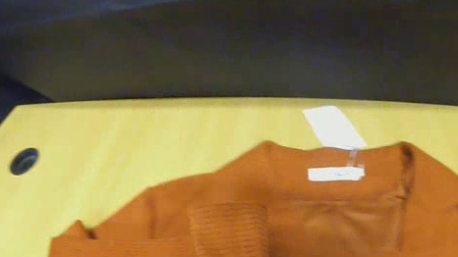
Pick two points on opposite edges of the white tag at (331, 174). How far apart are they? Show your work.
Real span ≈ 5.8 cm
Edge pixels: (308, 174), (364, 174)
Span in the image = 364 − 308 = 56 px
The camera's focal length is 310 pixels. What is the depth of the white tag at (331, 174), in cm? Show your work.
Distance = focal length × real span ÷ span in the image = 310 × 5.8 ÷ 56 = 32.1 cm
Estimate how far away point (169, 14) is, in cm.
27.6
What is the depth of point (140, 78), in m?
0.38
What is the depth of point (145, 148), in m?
0.38
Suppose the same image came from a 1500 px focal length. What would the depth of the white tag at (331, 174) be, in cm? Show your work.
Distance = focal length × real span ÷ span in the image = 1500 × 5.8 ÷ 56 = 155.4 cm
